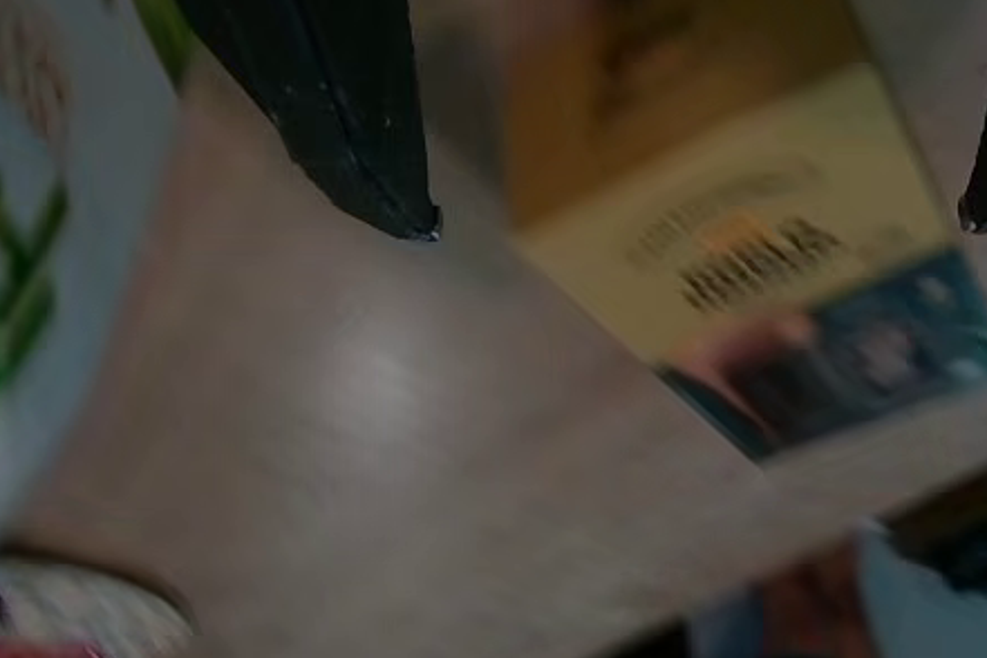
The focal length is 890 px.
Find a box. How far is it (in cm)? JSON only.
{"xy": [717, 180], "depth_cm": 18.7}
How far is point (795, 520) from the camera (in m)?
0.494
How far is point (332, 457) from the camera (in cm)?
38.9
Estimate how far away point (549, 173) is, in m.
0.203
